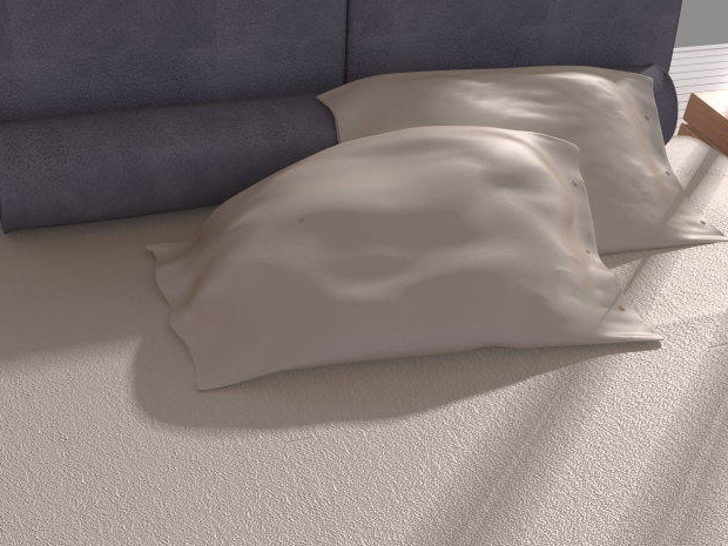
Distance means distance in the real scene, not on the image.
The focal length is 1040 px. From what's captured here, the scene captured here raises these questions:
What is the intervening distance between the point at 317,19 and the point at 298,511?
41.1 inches

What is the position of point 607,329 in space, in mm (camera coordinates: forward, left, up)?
(1823, -430, -99)

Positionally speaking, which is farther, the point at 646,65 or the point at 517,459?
the point at 646,65

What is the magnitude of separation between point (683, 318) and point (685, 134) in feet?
3.24

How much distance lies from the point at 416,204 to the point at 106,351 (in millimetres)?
566

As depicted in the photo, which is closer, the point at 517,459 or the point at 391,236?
the point at 517,459

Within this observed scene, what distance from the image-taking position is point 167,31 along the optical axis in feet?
6.45

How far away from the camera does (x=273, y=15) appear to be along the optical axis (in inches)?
80.2

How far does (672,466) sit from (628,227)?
60 cm

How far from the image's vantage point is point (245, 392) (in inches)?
64.2

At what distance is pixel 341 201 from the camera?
1764mm

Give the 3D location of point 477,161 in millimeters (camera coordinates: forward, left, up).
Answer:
(1865, -203, 199)

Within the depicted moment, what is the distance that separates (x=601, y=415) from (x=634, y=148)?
0.70 m

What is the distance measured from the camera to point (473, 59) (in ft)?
7.40

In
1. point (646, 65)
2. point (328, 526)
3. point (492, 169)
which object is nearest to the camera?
point (328, 526)

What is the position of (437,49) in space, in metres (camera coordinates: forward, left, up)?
(2.21, -0.16, 0.47)

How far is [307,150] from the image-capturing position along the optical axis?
200cm

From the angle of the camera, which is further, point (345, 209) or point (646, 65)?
point (646, 65)

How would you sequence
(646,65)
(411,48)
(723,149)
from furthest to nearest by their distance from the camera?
1. (723,149)
2. (646,65)
3. (411,48)

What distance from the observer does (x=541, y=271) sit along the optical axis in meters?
1.80

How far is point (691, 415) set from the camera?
1.70 m

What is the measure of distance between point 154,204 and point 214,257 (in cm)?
23

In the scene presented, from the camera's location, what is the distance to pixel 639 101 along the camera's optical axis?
7.38 feet
